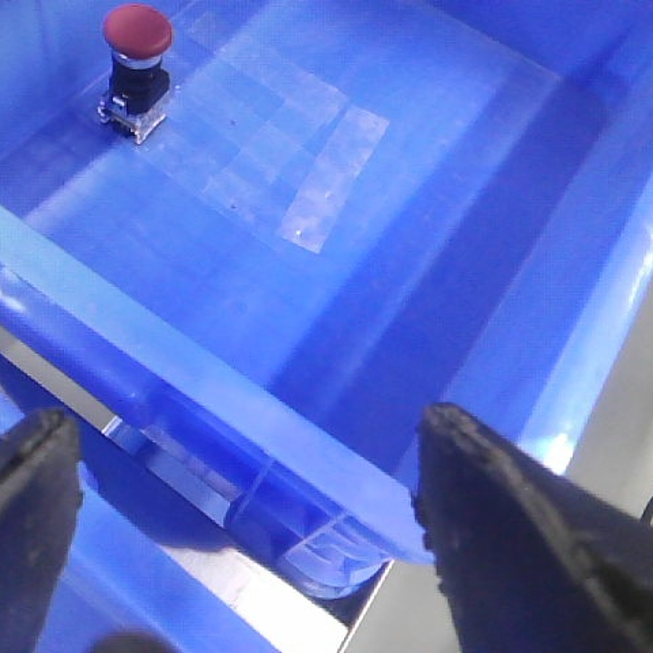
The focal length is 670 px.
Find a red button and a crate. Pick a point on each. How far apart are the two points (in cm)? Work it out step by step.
Red button: pixel (136, 30), depth: about 37.6 cm
Crate: pixel (393, 207), depth: about 44.2 cm
Offset in the image plane: about 18.4 cm
Depth offset = 44.2 - 37.6 = 6.6 cm
Total distance = sqrt(offset in the image plane^2 + depth offset^2) = sqrt(18.4^2 + 6.6^2) = 19.5 cm
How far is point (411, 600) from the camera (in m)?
0.316
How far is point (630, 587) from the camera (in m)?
0.064
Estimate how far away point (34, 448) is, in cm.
9.5
